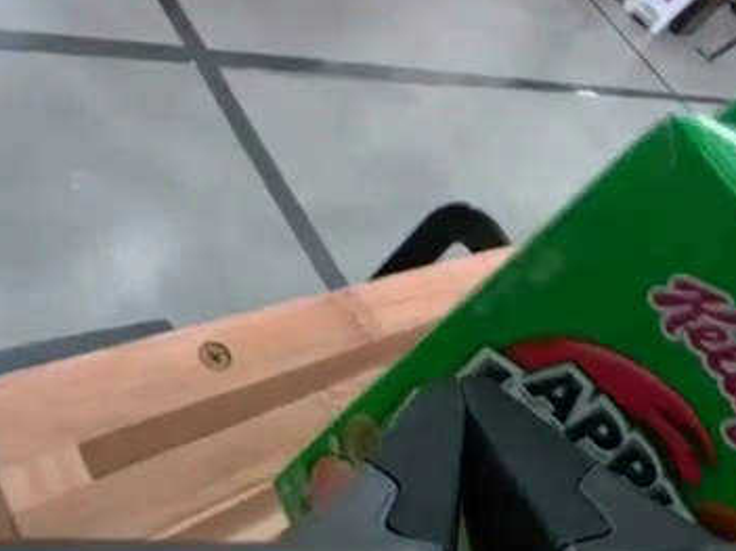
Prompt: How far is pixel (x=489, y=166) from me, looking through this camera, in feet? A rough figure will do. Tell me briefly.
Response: Roughly 8 ft from the viewpoint.

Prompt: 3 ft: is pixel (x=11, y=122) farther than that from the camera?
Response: Yes.

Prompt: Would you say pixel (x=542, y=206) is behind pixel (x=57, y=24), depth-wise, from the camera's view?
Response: Yes.

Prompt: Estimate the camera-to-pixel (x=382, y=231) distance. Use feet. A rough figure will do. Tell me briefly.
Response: 7 ft.

